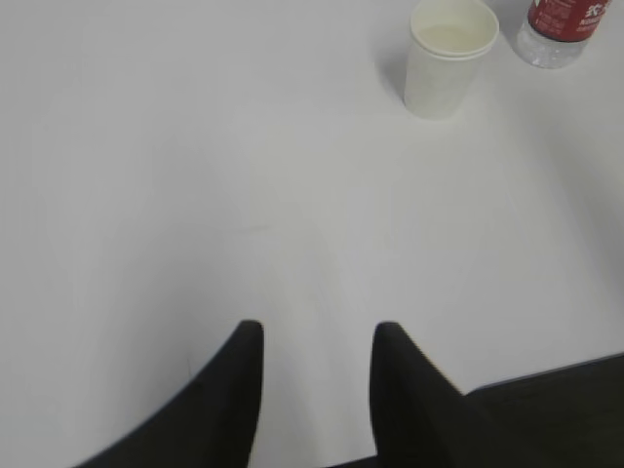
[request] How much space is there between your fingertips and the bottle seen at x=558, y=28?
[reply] 42.5 cm
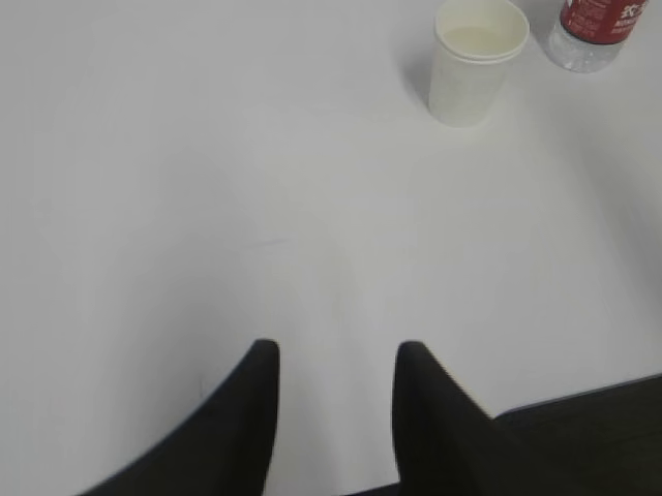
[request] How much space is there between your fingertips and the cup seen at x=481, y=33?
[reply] 34.2 cm
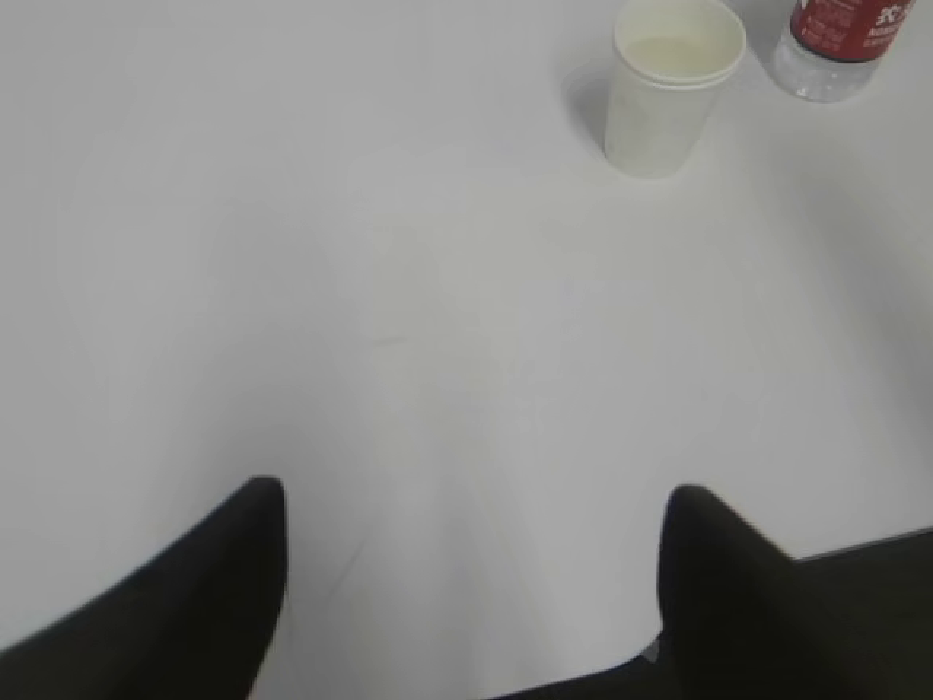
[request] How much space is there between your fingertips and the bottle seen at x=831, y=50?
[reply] 42.7 cm
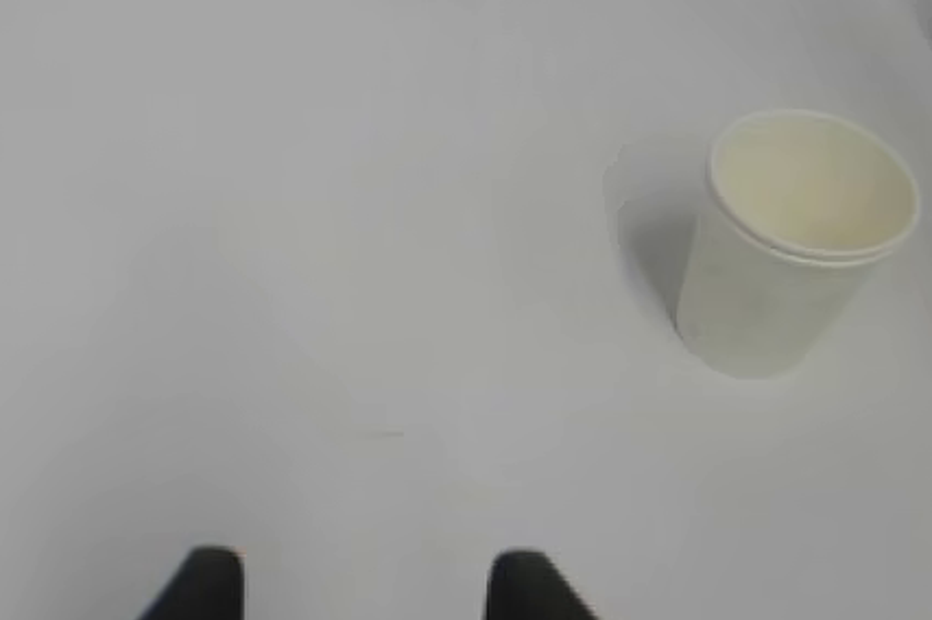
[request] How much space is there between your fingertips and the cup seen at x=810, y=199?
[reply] 34.8 cm
